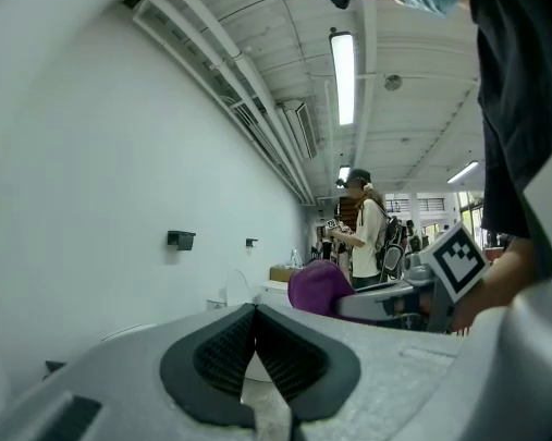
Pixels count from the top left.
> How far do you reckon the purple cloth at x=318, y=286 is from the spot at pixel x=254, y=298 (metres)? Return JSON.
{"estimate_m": 2.29}
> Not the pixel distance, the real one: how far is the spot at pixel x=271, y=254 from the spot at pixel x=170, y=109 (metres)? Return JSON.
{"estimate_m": 2.56}
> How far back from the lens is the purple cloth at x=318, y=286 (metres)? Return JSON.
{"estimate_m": 0.20}
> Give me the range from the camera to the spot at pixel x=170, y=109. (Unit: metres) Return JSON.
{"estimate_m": 0.99}
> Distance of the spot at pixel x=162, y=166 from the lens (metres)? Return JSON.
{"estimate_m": 0.97}
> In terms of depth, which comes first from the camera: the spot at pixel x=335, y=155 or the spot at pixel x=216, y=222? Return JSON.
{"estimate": "spot at pixel x=216, y=222"}
